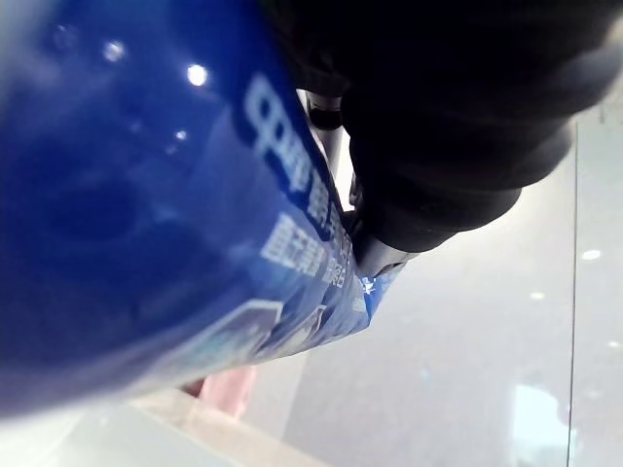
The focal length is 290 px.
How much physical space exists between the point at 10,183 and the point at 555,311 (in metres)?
0.925

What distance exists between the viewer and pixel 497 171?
6.2 cm

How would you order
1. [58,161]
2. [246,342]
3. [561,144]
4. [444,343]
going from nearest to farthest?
[58,161]
[561,144]
[246,342]
[444,343]

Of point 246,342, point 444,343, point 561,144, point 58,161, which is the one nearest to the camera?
point 58,161

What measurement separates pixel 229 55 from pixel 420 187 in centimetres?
4.7

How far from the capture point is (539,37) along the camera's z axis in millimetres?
42

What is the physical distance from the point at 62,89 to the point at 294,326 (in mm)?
76

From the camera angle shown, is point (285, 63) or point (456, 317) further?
point (456, 317)

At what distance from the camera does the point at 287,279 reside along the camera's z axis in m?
0.080

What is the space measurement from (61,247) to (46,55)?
28 mm

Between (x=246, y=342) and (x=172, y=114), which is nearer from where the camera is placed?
(x=172, y=114)

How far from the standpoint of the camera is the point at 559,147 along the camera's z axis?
0.207ft

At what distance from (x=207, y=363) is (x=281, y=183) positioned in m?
0.058

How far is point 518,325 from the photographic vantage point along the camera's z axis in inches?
28.33

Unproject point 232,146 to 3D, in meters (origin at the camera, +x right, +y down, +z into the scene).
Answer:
(-0.016, -0.018, 0.054)

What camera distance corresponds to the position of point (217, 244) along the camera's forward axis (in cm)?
5.7

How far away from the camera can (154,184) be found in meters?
0.050

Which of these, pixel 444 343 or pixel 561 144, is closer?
pixel 561 144

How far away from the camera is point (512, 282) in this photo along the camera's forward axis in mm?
750

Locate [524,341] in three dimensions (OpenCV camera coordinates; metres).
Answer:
(0.484, 0.236, 0.707)

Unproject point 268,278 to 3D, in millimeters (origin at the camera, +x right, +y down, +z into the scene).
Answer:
(-13, 9, 75)

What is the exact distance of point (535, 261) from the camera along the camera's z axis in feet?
2.481

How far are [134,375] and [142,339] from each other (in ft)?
0.039
